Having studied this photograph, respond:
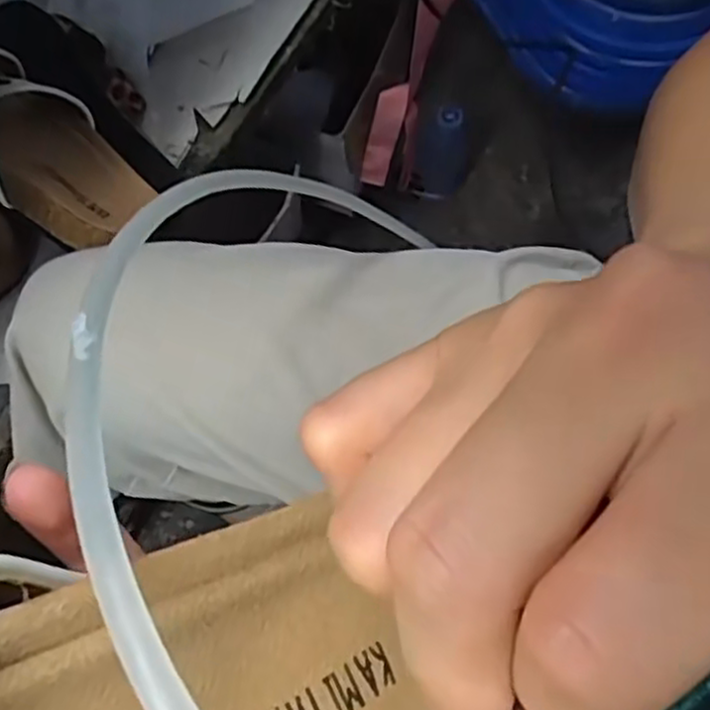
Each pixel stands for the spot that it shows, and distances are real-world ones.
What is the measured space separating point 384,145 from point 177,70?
1.003 feet

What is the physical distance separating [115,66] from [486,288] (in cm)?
33.9

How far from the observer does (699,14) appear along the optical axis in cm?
74.4

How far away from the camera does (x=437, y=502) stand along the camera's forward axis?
10.2 centimetres

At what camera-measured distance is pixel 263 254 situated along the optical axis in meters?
0.38

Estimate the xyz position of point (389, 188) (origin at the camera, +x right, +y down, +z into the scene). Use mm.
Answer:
(43, -211, 924)

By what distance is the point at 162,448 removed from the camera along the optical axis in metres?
0.38

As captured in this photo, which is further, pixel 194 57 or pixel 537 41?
pixel 537 41

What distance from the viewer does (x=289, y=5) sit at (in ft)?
1.80

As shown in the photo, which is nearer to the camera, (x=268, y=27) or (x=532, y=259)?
(x=532, y=259)

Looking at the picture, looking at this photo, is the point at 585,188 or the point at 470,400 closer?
the point at 470,400

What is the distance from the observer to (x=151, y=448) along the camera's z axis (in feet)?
1.26

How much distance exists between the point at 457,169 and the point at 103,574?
0.93 m

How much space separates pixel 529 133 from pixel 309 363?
0.82 m

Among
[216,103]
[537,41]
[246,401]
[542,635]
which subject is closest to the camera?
[542,635]

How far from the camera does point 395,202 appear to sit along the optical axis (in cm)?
94.0

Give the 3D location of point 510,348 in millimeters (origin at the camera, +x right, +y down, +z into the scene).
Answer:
(24, -1, 117)

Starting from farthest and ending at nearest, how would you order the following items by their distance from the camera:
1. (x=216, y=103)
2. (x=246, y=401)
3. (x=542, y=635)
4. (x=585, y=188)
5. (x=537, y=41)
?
(x=585, y=188)
(x=537, y=41)
(x=216, y=103)
(x=246, y=401)
(x=542, y=635)

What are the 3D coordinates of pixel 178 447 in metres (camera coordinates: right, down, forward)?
(-0.091, 0.048, 0.379)

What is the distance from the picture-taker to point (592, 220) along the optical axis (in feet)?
3.35

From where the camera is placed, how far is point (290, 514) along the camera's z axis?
14.0 centimetres

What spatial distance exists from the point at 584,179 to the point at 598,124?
0.08m

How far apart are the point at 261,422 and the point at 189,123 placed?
27.4 cm
